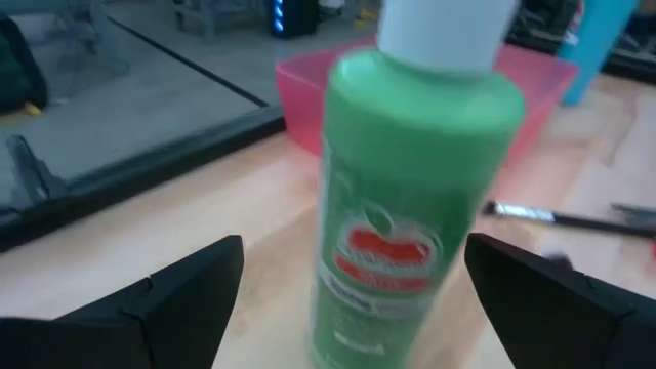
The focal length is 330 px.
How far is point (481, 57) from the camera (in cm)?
7.1
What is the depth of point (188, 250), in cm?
21.0
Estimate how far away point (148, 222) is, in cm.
22.6
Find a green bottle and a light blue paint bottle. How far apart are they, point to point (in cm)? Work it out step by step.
Green bottle: pixel (424, 109), depth ≈ 7.1 cm
Light blue paint bottle: pixel (602, 16), depth ≈ 36.5 cm
Offset in the image plane ≈ 33.0 cm
Depth offset = 36.5 - 7.1 = 29.4 cm
Distance = √(offset in the image plane² + depth offset²) = √(33.0² + 29.4²) = 44.2 cm
